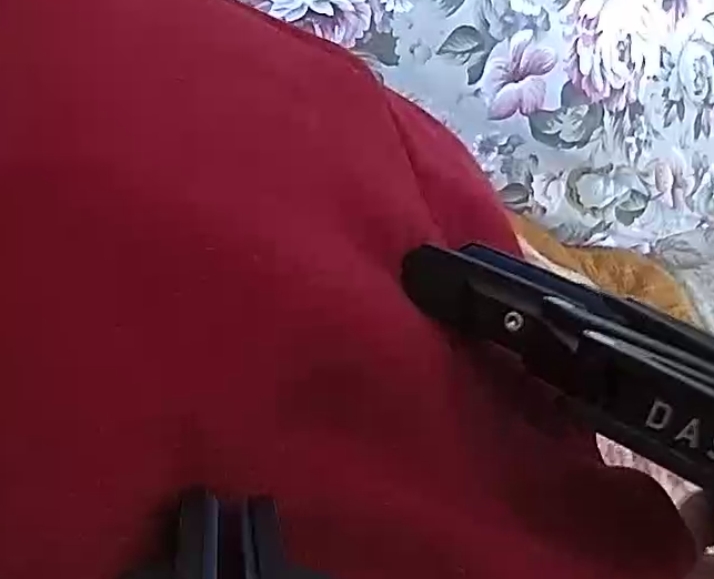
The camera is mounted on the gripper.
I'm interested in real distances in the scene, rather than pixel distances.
point-to-point distance point (613, 337)–point (466, 537): 5.9 centimeters
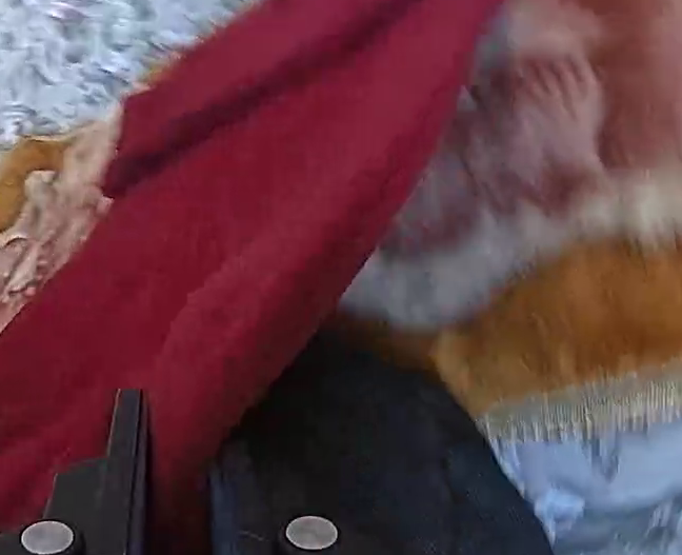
point-to-point distance point (461, 39)–point (662, 543): 24.3 centimeters
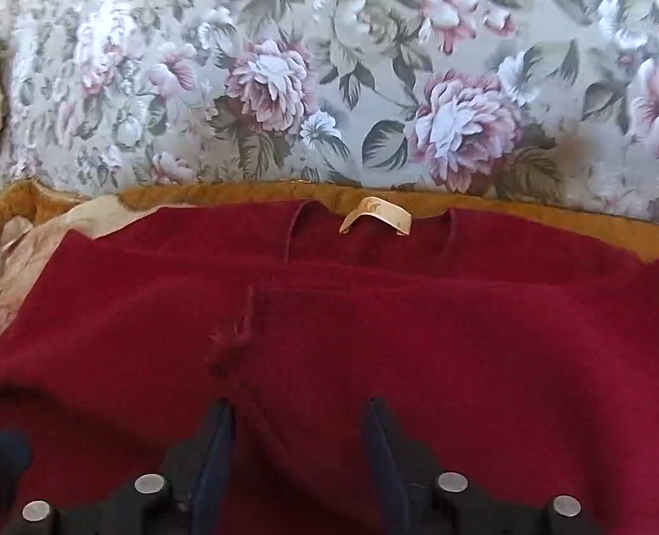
point-to-point distance point (580, 42)–point (515, 76): 5.8 centimeters
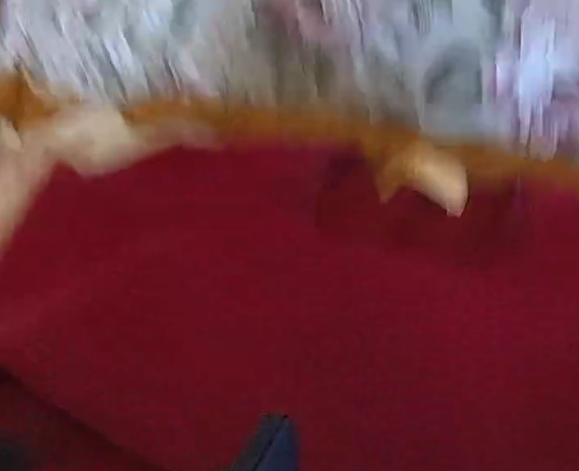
point-to-point distance point (202, 298)–point (282, 11): 19.6 centimeters
